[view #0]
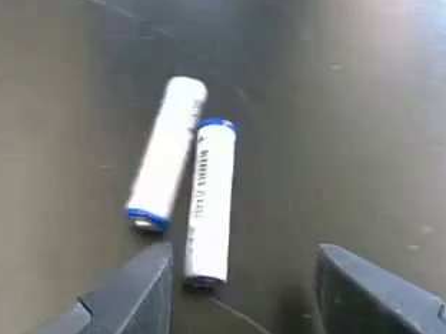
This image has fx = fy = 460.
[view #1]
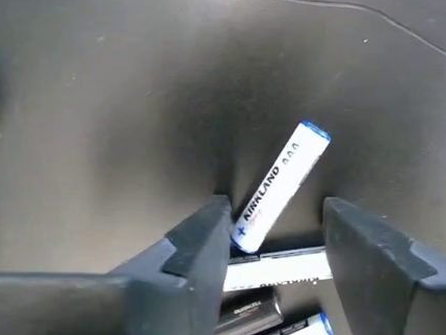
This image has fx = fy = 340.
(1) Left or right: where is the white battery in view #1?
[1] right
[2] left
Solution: 1
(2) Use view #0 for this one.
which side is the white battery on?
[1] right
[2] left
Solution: 2
